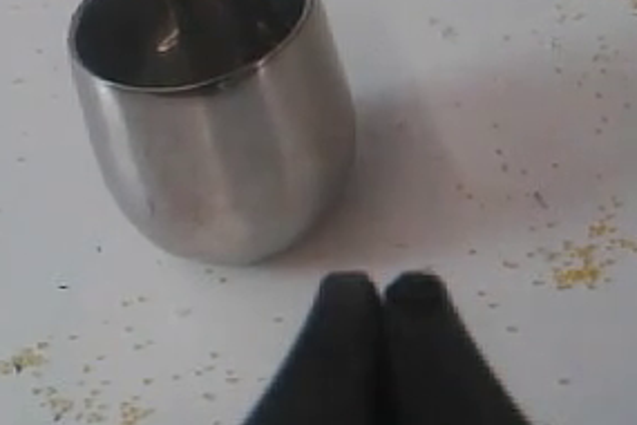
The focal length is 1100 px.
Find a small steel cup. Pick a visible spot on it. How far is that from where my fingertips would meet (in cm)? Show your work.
Where the fingertips would meet: pixel (380, 354), depth ≈ 12.0 cm
Small steel cup: pixel (217, 108), depth ≈ 27.0 cm
Forward = object depth - fingertip depth = 27.0 - 12.0 = 15.0 cm
Right of the fingertips ≈ -3.8 cm
Down from the fingertips ≈ -2.0 cm
Total distance = sqrt(forward^2 + right^2 + down^2) = sqrt(15.0^2 + (-3.8)^2 + (-2.0)^2) = 15.6 cm
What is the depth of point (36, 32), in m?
0.424
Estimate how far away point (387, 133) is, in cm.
35.4
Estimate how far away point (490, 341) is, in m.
0.287
